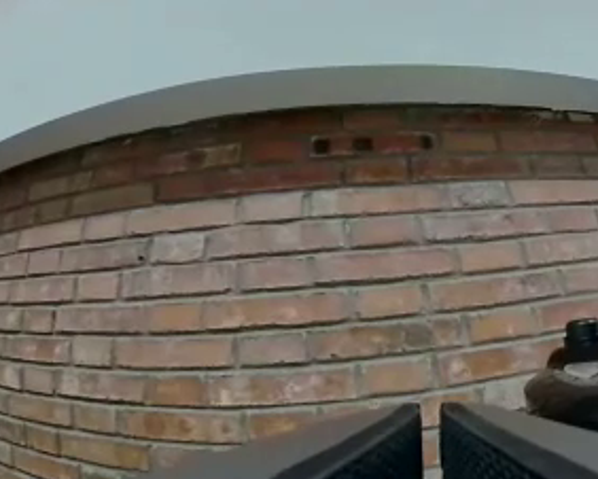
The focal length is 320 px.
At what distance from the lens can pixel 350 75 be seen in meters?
0.49

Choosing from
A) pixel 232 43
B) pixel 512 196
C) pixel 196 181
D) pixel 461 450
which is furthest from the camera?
pixel 196 181

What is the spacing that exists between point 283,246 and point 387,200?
0.19m

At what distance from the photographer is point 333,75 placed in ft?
1.61

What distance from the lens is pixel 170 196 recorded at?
0.64 meters

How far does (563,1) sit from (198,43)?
2.439 feet

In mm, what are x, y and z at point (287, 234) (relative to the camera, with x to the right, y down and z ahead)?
(-20, -9, 557)

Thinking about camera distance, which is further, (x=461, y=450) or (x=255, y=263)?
(x=255, y=263)

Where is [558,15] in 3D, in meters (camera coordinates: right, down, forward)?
(0.469, -0.474, 0.421)

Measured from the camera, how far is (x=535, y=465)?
0.163ft

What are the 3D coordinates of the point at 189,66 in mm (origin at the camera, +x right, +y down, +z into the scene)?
(-201, -288, 544)

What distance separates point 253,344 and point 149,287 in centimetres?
22.4

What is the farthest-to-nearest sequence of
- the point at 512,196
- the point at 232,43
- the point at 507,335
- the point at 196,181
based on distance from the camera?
the point at 196,181
the point at 232,43
the point at 512,196
the point at 507,335

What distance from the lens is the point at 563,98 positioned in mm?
433

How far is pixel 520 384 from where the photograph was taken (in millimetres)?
378

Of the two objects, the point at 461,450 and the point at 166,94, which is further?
the point at 166,94

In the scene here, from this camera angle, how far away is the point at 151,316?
22.64 inches

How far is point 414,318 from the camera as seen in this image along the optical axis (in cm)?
45.9

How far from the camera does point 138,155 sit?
2.296ft

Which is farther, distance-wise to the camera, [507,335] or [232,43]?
[232,43]

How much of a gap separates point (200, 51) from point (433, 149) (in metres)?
0.45

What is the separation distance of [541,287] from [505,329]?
10.0cm

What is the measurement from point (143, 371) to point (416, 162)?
60.0cm
